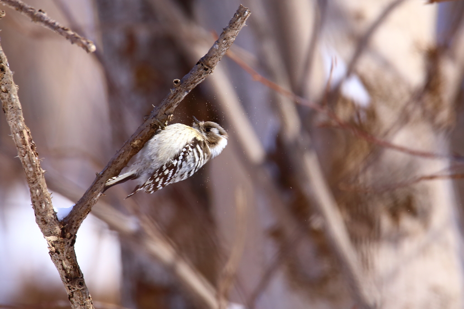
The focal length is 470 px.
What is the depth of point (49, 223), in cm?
46.0
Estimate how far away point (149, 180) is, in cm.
62.0
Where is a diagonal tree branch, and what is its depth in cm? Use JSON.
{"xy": [157, 118], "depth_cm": 45.6}
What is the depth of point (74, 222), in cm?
46.3
